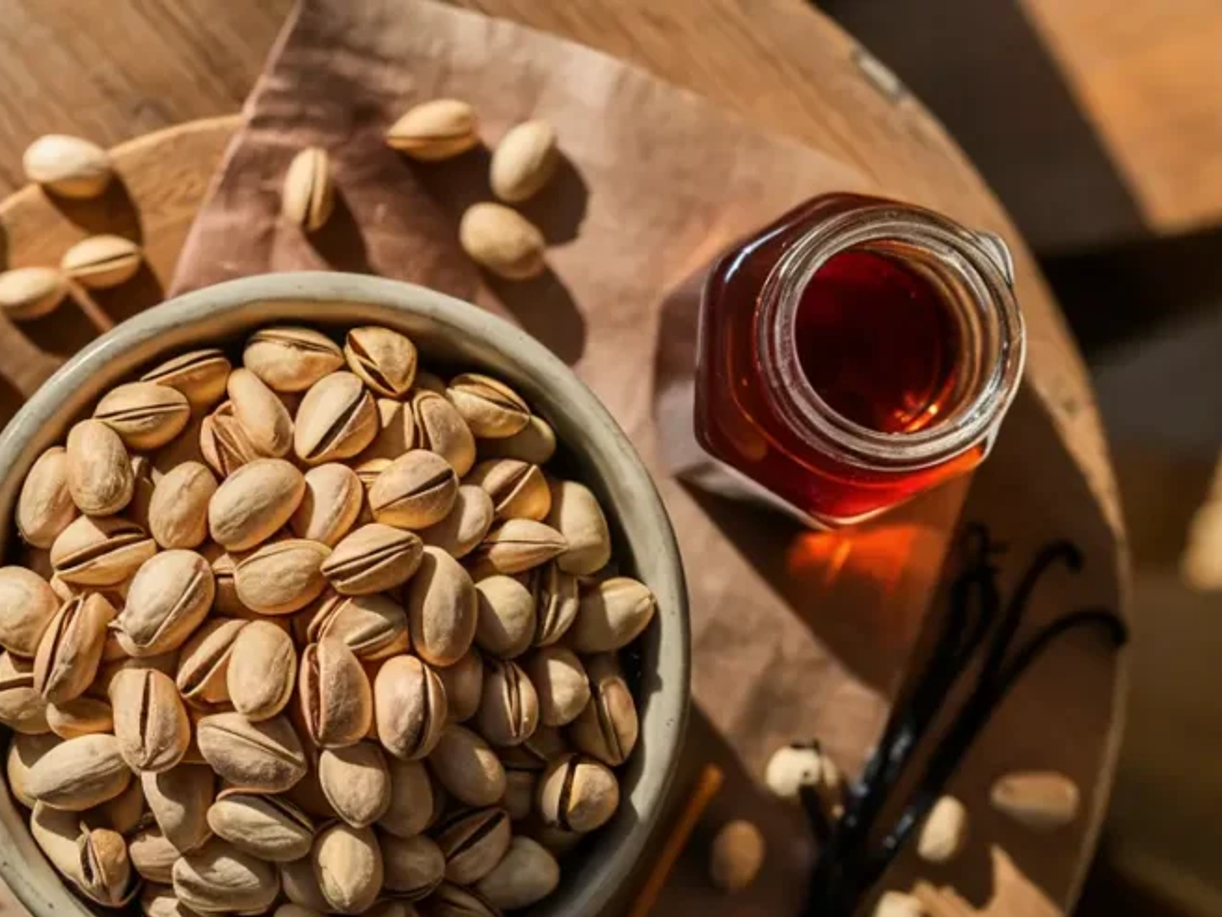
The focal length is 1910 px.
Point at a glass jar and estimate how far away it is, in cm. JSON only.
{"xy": [839, 360], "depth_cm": 43.0}
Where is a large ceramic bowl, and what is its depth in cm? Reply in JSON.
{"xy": [572, 457], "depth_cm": 38.5}
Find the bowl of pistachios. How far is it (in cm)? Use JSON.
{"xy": [312, 656], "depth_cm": 35.4}
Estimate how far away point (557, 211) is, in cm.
44.9
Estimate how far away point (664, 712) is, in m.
0.38
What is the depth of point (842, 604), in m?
0.45
